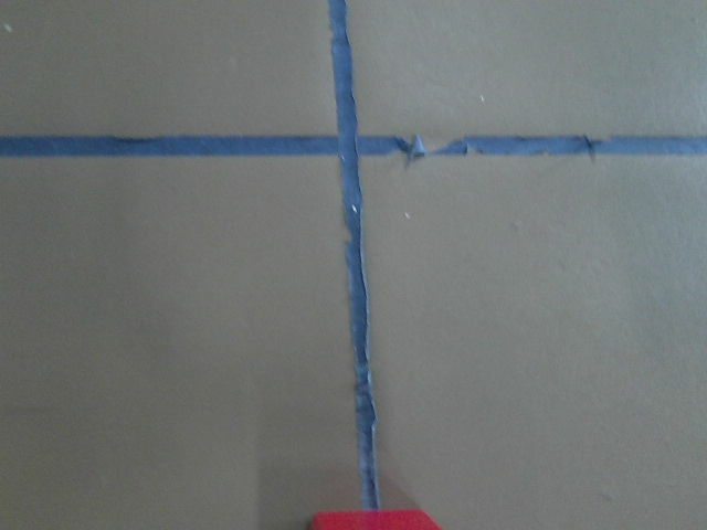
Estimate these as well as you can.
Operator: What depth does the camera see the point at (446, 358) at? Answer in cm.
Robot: Around 23.8 cm.
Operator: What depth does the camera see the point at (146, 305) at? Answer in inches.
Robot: 9.0 in.
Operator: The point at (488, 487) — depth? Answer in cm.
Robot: Somewhere near 22.8 cm.
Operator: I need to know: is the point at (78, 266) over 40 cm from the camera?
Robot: No.
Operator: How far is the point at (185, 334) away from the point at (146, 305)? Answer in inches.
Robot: About 0.8 in, straight-line.
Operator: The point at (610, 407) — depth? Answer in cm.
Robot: Close to 24.2 cm.
